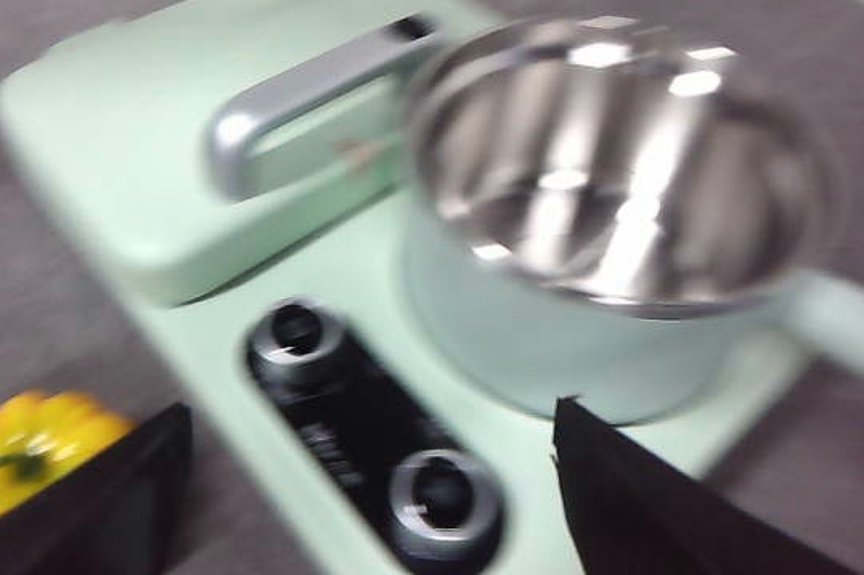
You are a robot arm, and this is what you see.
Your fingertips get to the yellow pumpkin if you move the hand 5.6 inches to the left, 4.1 inches down and 5.2 inches forward.
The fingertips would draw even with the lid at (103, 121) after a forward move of 9.7 inches.
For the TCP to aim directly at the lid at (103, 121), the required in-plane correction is 5.1 inches to the left and 0.1 inches up.
